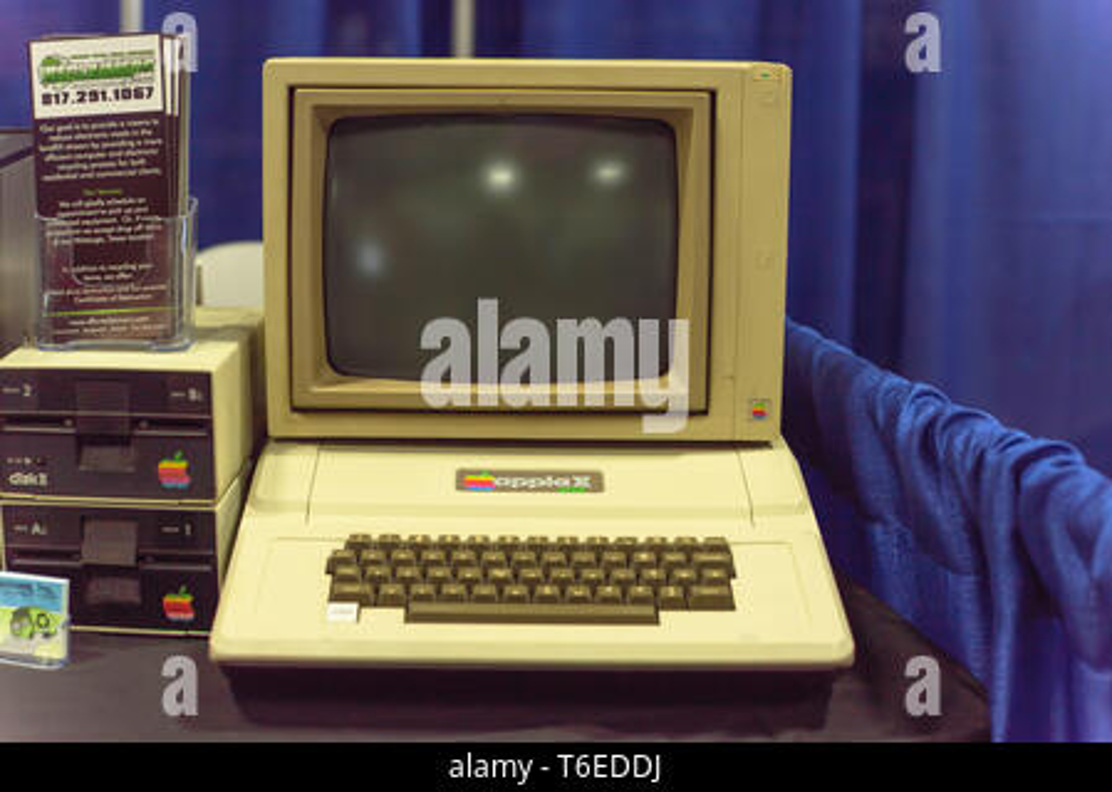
Give me the range from the camera to the beige monitor housing. Round it. 1.3 m
From the camera, how far is the vintage apple ii computer? Round it. 1.3 m
how far away is the computer keyboard from the camera in this shot
Round it. 1.2 m
How far is the computer keyboard at pixel (528, 580) to the vintage apple ii computer at pixel (528, 372)? Round it. 0.2 m
Along the viewing direction, how far away is the keyboard key at pixel (531, 612)? Round it. 1.2 m
Please tell me the depth of the crt monitor as seen from the camera. Round it. 1.3 m
